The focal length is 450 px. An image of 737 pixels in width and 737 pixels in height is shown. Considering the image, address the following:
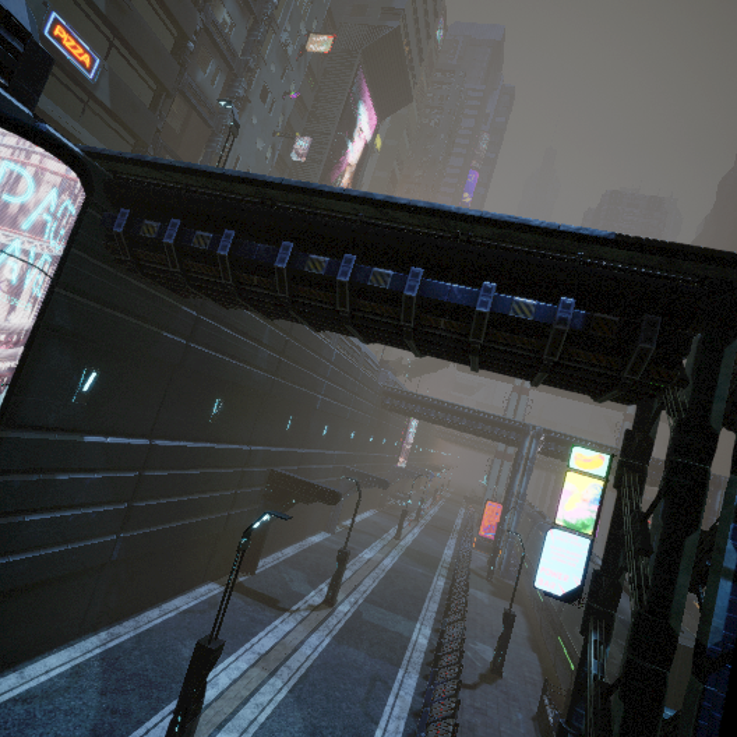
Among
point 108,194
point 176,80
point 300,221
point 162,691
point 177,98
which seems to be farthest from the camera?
point 177,98

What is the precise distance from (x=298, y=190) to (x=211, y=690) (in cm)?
1323

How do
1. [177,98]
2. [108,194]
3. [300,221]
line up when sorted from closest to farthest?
[300,221]
[108,194]
[177,98]

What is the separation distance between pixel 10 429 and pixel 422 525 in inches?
1641

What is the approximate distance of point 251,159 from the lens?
34.8 meters

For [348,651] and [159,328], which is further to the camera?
[348,651]

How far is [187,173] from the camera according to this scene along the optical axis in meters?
9.48

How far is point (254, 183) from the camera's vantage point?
29.4 ft

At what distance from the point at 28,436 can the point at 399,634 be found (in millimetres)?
16191

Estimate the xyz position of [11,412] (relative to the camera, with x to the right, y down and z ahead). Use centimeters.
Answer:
(-752, 95, 979)

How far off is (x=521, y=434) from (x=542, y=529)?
783cm

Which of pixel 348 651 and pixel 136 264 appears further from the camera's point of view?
pixel 348 651

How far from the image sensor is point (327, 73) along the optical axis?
43669 millimetres

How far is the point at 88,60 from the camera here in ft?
61.8

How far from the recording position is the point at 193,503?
16.4m

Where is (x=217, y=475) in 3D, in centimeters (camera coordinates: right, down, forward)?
(-579, 414, 1741)

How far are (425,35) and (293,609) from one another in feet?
189

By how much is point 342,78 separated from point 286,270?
141 ft

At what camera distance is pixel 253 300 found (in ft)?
33.8

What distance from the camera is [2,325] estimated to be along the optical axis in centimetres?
920

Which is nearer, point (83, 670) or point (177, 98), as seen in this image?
point (83, 670)

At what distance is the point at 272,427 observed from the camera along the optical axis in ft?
69.9

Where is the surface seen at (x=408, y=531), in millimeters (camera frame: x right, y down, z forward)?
(3796, 15269, 41386)
